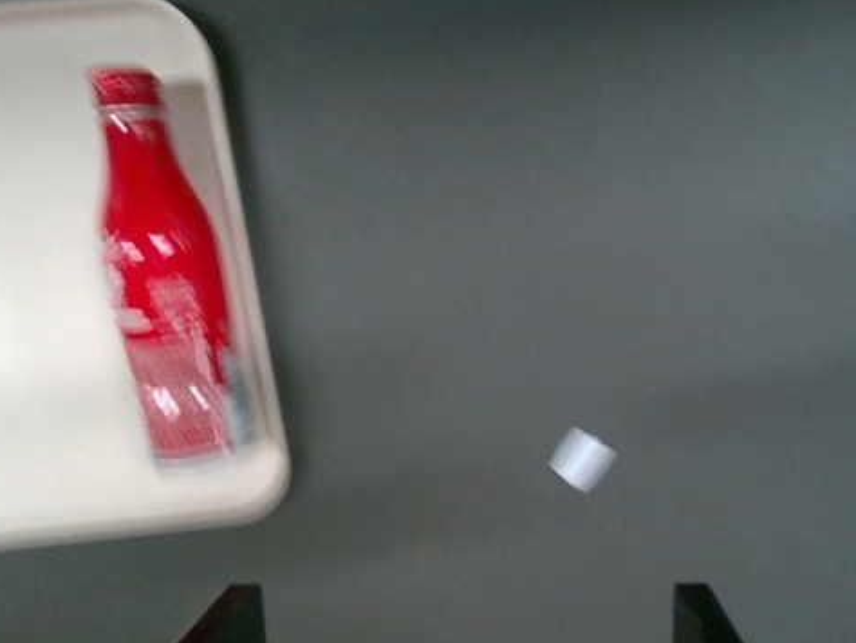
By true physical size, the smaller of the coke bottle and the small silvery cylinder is the small silvery cylinder.
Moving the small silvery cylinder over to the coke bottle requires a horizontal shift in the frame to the left.
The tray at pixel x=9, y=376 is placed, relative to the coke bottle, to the left in this shot.
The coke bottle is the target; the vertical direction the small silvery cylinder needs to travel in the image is up.
